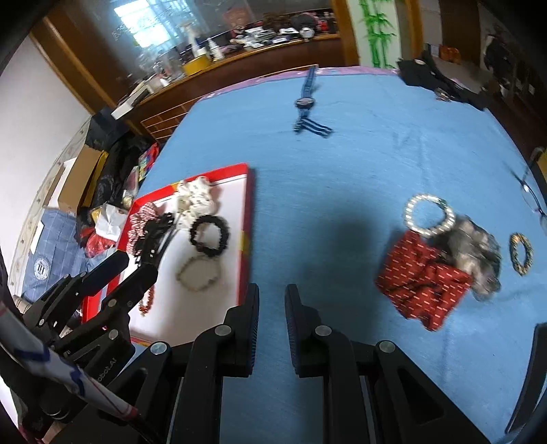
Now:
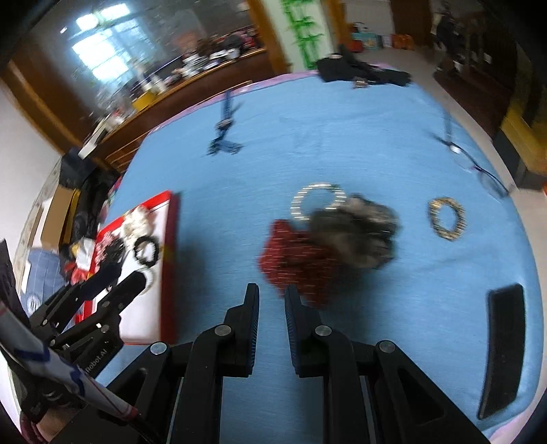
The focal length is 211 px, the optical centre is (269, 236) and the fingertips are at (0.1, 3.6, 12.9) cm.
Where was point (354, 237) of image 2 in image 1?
[481, 264]
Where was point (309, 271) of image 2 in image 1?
[441, 292]
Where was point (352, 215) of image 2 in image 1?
[470, 240]
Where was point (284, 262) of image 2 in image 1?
[415, 280]
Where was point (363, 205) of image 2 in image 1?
[473, 229]
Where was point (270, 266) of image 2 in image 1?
[399, 281]
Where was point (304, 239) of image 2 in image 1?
[437, 258]
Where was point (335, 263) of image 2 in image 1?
[467, 288]
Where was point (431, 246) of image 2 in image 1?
[509, 278]
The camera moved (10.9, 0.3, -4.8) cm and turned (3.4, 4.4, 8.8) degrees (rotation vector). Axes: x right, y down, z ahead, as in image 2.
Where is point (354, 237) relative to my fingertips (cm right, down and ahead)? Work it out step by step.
Match in image 1: (481, 264)
Lens distortion: too large to triangulate
Estimated depth ~ 17.4 cm
Right of the camera ~ 7.4 cm
Down from the camera ~ 0.1 cm
From the fingertips = (right, down, depth) - fingertips = (7.4, 0.1, 17.4) - (0.1, 3.6, 12.9) = (7.3, -3.5, 4.5) cm
Between the fingers? no
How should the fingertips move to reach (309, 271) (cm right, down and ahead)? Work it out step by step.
Match in image 1: (441, 292)
Lens distortion: too large to triangulate
Estimated depth ~ 18.8 cm
Right of the camera = (x - centre x) * depth / focal length = (309 - 269) * 18.8 / 211 = 3.6 cm
Down from the camera = (y - centre y) * depth / focal length = (271 - 236) * 18.8 / 211 = 3.1 cm
From the fingertips = (right, down, depth) - fingertips = (3.6, 3.1, 18.8) - (0.1, 3.6, 12.9) = (3.5, -0.5, 5.9) cm
Between the fingers? no
